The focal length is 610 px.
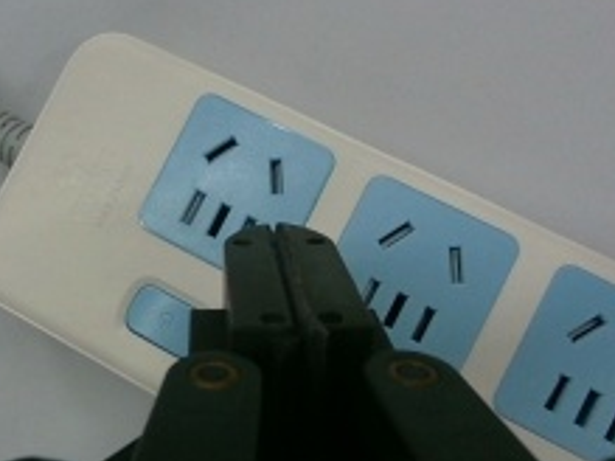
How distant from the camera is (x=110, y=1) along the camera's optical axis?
6.77 inches

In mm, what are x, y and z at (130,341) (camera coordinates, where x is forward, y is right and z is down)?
(132, -40, 25)

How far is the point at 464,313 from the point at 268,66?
8.5 centimetres

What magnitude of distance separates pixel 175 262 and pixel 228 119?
3.5cm

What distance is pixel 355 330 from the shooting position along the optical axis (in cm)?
7.9

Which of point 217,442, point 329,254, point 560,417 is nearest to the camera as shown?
point 217,442

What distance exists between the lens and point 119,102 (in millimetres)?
138

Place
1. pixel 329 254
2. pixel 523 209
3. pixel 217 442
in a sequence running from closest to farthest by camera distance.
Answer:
pixel 217 442 → pixel 329 254 → pixel 523 209

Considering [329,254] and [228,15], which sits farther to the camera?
[228,15]

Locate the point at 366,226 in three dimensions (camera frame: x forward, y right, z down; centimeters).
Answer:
(13.5, 1.2, -0.1)

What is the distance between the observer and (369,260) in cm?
13.4

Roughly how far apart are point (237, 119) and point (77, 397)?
88mm

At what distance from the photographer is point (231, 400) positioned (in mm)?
66

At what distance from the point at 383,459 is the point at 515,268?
0.077 m

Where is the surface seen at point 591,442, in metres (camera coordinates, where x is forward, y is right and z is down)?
(0.131, 0.056, 0.043)

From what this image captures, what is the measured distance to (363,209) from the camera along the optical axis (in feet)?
0.443

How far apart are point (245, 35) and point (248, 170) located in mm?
55

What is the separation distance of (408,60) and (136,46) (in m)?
0.074

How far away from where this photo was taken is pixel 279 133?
0.137 m

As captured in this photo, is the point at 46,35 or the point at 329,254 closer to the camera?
the point at 329,254

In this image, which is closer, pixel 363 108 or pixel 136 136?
pixel 136 136

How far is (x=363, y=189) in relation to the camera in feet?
0.445

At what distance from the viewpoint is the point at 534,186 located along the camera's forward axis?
16.7 centimetres
